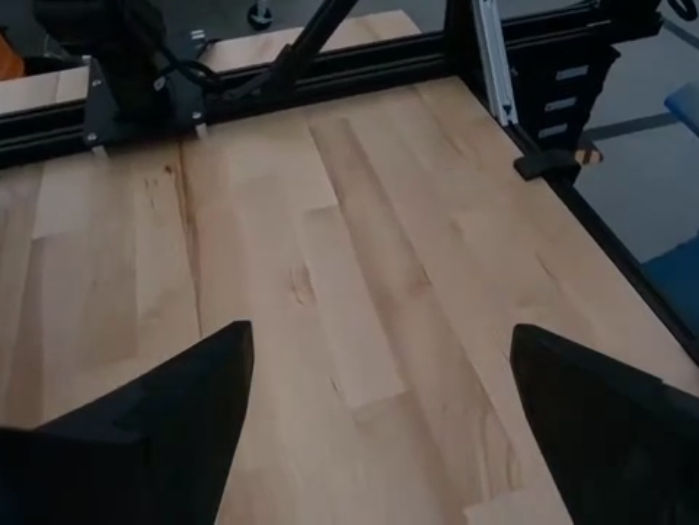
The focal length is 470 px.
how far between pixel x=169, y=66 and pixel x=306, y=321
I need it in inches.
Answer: 12.5 in.
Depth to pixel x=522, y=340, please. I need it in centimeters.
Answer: 10.5 cm.
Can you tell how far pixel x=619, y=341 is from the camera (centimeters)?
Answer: 34.1 cm.
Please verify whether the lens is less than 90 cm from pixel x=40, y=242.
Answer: Yes.
